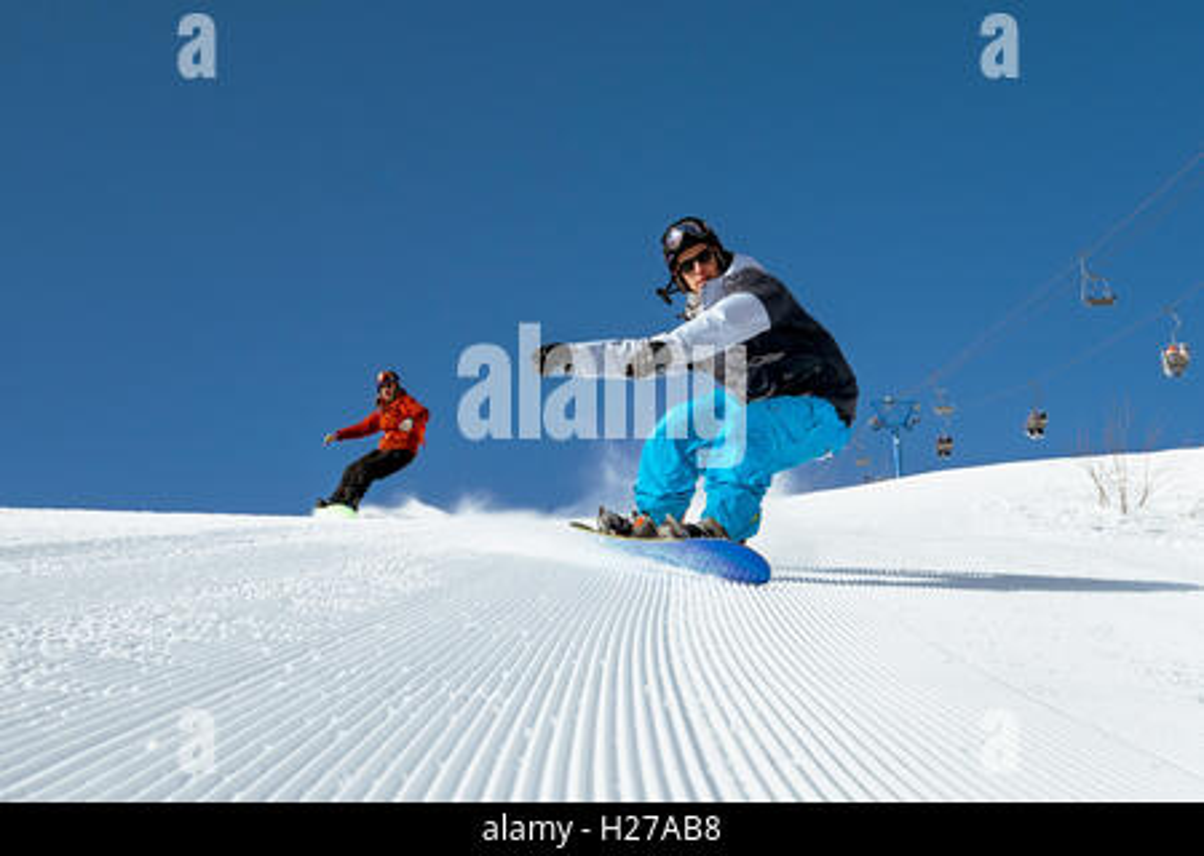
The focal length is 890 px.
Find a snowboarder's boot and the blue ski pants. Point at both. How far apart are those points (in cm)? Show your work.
Snowboarder's boot: at (694, 528), depth ~ 294.8 cm
Blue ski pants: at (731, 453), depth ~ 306.5 cm
Offset across the image ~ 28.2 cm
Depth offset = 306.5 - 294.8 = 11.7 cm
Straight-line distance = sqrt(offset across the image**2 + depth offset**2) = sqrt(28.2**2 + 11.7**2) = 30.5 cm
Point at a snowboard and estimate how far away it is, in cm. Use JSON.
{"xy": [694, 555], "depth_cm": 274.8}
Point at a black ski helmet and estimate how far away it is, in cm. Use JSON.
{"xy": [680, 244], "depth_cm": 328.8}
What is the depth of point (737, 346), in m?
3.026
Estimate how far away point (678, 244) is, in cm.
329.2
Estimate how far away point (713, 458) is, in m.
3.146
